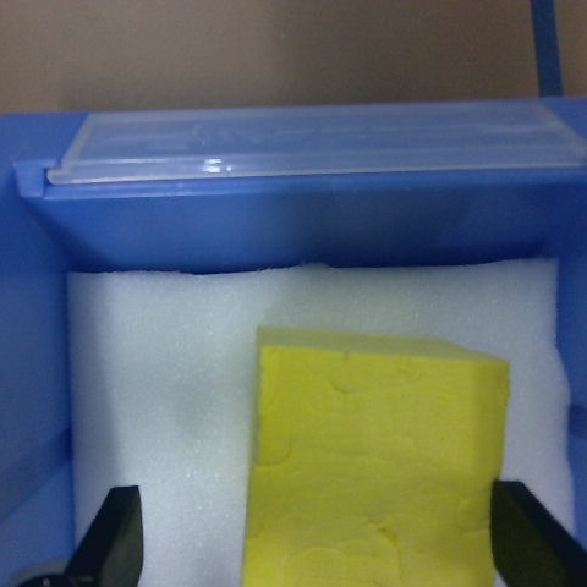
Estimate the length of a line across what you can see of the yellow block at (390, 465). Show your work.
True size ≈ 6.2 cm
Edge pixels: (255, 457), (499, 473)
Size in pixels = √((499 − 255)² + (473 − 457)²) = 245 px
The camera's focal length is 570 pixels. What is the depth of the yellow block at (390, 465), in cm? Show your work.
Distance from the camera = focal length × true size ÷ size in pixels = 570 × 6.2 ÷ 245 = 14.4 cm
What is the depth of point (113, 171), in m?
0.16
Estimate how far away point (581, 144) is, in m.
0.16
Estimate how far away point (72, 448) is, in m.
0.19
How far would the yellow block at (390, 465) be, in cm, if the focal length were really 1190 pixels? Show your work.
Distance from the camera = focal length × true size ÷ size in pixels = 1190 × 6.2 ÷ 245 = 30.1 cm
